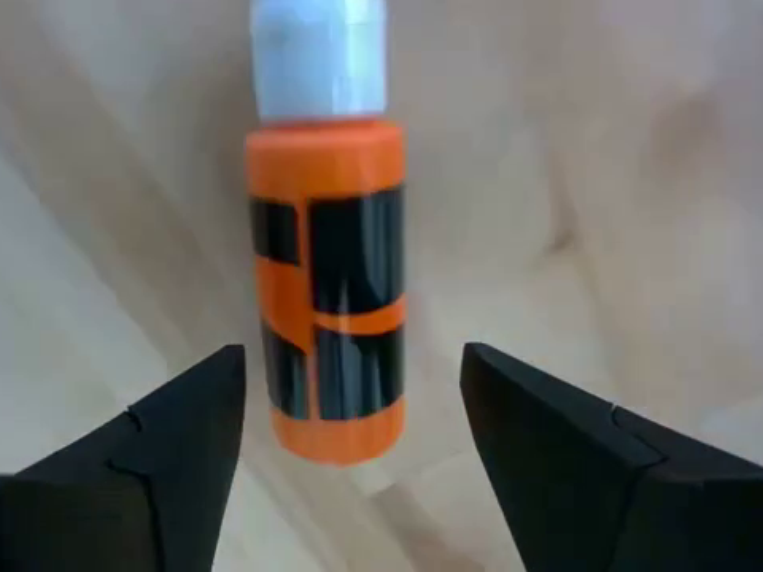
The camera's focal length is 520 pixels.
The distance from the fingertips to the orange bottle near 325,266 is 30 mm.
